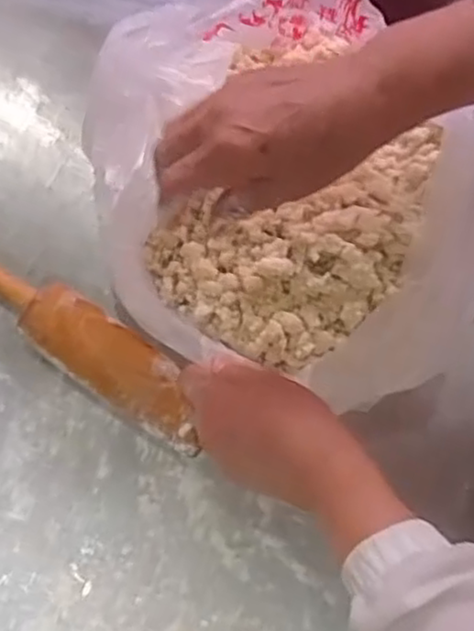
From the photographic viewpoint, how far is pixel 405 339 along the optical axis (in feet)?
1.608

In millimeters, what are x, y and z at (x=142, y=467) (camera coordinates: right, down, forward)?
(-74, 116, 565)

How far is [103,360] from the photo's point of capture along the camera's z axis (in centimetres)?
52.1

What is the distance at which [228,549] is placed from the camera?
1.835 ft

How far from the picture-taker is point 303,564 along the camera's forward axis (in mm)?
551

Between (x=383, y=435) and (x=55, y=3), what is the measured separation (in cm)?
48.2

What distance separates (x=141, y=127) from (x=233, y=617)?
1.206 feet

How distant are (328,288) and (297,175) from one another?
141 millimetres

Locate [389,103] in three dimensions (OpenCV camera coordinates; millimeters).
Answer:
(78, -110, 358)

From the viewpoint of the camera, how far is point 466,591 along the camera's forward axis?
1.120 ft

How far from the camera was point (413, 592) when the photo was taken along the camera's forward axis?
0.344 metres

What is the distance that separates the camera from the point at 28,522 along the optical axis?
22.17 inches

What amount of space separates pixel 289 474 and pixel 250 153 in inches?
7.36

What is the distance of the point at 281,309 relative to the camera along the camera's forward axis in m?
0.525

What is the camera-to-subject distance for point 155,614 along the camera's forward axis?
21.79 inches

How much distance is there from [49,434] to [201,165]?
0.292 m

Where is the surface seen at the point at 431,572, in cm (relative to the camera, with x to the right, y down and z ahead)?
(9.2, 12.1, 35.3)
